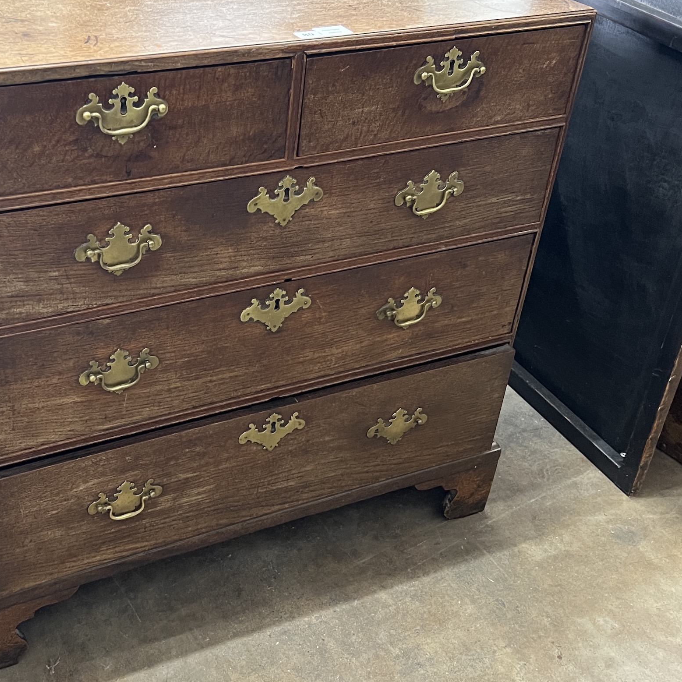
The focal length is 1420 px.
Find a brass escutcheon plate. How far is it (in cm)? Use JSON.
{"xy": [122, 113], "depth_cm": 166.7}
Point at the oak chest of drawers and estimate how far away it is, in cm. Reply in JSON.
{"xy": [203, 236], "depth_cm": 180.4}
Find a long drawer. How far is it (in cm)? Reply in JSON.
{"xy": [238, 229], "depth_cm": 182.4}
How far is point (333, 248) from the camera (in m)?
1.910
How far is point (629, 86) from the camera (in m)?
2.272
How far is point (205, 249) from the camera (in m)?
1.815
